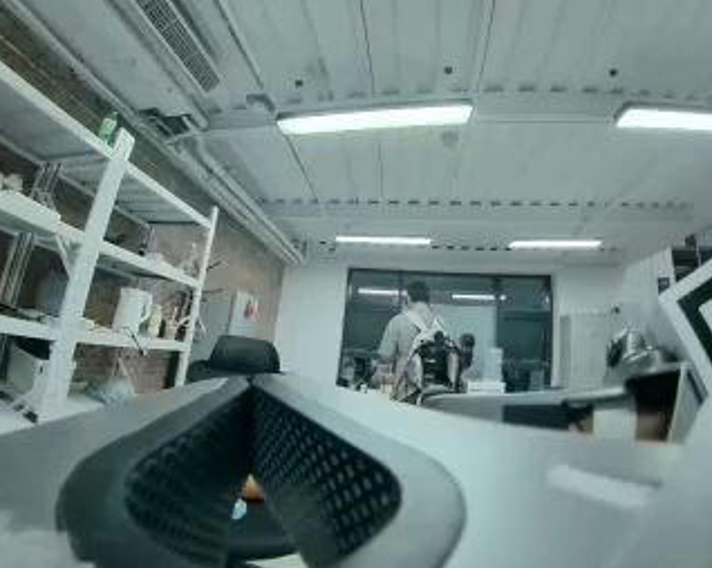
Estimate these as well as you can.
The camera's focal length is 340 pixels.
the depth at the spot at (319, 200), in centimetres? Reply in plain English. As far as I can tell, the spot at (319, 200) is 385 centimetres from the camera.
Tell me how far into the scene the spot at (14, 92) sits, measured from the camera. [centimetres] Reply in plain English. The estimated depth of the spot at (14, 92) from the camera is 62 centimetres.
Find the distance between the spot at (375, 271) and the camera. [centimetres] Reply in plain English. The spot at (375, 271) sits 577 centimetres from the camera.
